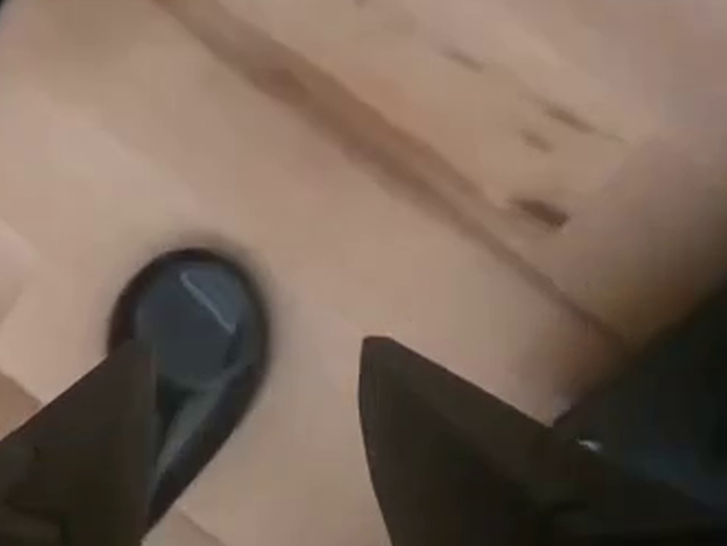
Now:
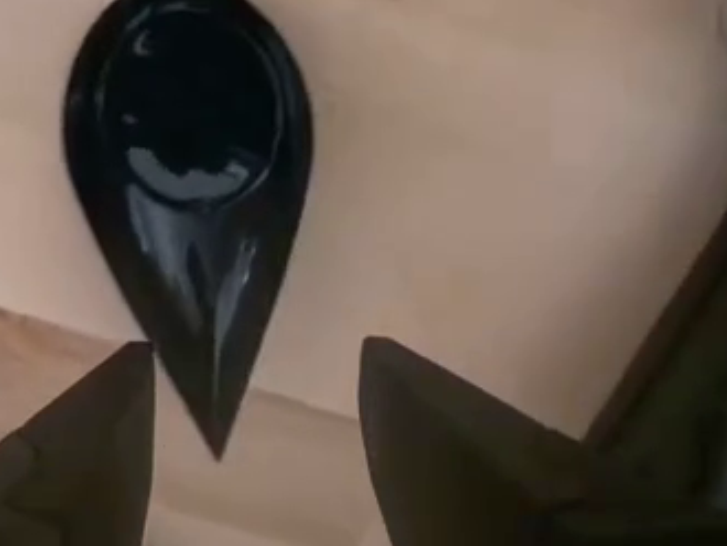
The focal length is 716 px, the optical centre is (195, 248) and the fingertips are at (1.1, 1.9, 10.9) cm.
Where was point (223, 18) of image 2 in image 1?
[239, 292]
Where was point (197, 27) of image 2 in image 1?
[217, 287]
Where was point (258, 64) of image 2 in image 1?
[244, 321]
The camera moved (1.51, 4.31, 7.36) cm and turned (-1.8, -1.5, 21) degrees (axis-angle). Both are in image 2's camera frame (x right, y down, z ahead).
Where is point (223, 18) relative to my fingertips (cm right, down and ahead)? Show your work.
Match in image 1: (239, 292)
Lens distortion: small
Without the rotation = (239, 292) rotated by (1.8, 1.5, -21) degrees = (266, 248)
Shift in y = 248 - 18 = 230 px
Pixels from centre = 248 - 248 = 0 px
Depth = (focal length * move down - pixels from centre * move ahead) / shift = (716 * 4.31 - 0 * 7.36) / 230 = (3085.96 - 0) / 230 = 3085.96 / 230 = 13.4 cm
Right of the camera = (x - centre x) * depth / focal length = (223 - 195) * 13.4 / 716 = 0.5 cm
Down from the camera = (y - centre y) * depth / focal length = (18 - 248) * 13.4 / 716 = -4.3 cm
From the fingertips = (right, down, depth) - fingertips = (0.5, -4.3, 13.4) - (1.1, 1.9, 10.9) = (-0.6, -6.2, 2.5) cm
Between the fingers? no
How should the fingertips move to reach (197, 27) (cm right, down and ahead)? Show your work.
Match in image 1: (217, 287)
Lens distortion: small
Without the rotation = (217, 287) rotated by (1.8, 1.5, -21) degrees = (244, 251)
Shift in y = 251 - 27 = 224 px
Pixels from centre = 251 - 248 = 3 px
Depth = (focal length * move down - pixels from centre * move ahead) / shift = (716 * 4.31 - 3 * 7.36) / 224 = (3085.96 - 22.08) / 224 = 3063.88 / 224 = 13.7 cm
Right of the camera = (x - centre x) * depth / focal length = (197 - 195) * 13.7 / 716 = 0.0 cm
Down from the camera = (y - centre y) * depth / focal length = (27 - 248) * 13.7 / 716 = -4.2 cm
From the fingertips = (right, down, depth) - fingertips = (0.0, -4.2, 13.7) - (1.1, 1.9, 10.9) = (-1.1, -6.1, 2.8) cm
Between the fingers? no
